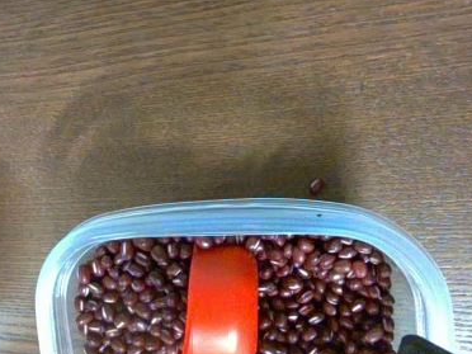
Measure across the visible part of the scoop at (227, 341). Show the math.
Physical span: about 2.8 cm
Edges: (185, 336), (256, 346)
Span in the image = sqrt((256 - 185)^2 + (346 - 336)^2) = 72 px
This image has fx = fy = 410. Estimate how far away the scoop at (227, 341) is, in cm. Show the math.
Depth = focal length * physical span / span in the image = 410 * 2.8 / 72 = 15.9 cm
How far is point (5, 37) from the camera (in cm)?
24.5
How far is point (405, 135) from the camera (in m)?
0.198
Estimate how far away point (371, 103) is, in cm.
20.0
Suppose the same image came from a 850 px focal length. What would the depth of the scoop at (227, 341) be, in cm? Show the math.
Depth = focal length * physical span / span in the image = 850 * 2.8 / 72 = 33.1 cm
